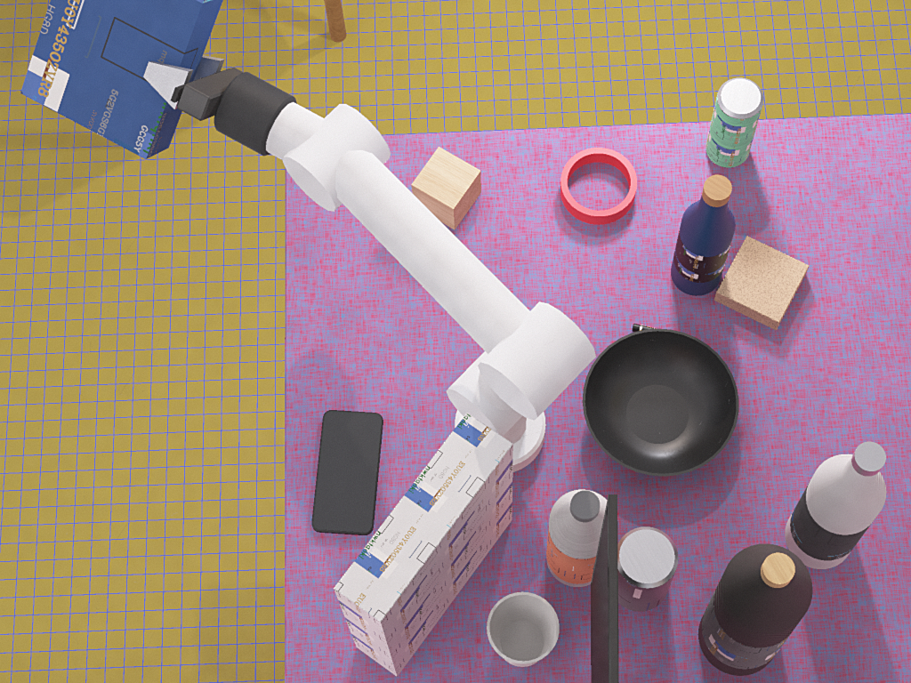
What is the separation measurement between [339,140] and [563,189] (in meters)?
0.365

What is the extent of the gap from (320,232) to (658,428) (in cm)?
46.8

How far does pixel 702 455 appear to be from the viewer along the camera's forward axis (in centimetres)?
202.1

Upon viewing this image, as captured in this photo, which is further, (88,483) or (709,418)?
(88,483)

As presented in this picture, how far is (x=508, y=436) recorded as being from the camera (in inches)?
78.21

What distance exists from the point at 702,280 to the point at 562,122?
3.219 feet

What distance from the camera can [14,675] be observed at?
2.697 m

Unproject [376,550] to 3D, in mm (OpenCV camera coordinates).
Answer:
(-75, 201, 1725)

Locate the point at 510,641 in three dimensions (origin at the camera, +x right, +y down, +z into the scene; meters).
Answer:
(0.060, 0.329, 1.974)

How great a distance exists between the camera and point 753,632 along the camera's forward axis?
1.757 meters

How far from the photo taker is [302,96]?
303.4 centimetres

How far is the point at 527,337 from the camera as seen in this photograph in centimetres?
171.9

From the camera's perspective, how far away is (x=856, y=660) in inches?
77.23

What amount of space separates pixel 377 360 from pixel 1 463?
0.962m

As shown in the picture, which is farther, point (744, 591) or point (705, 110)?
point (705, 110)

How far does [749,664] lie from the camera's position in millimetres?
1899

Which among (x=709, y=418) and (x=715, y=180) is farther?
(x=709, y=418)
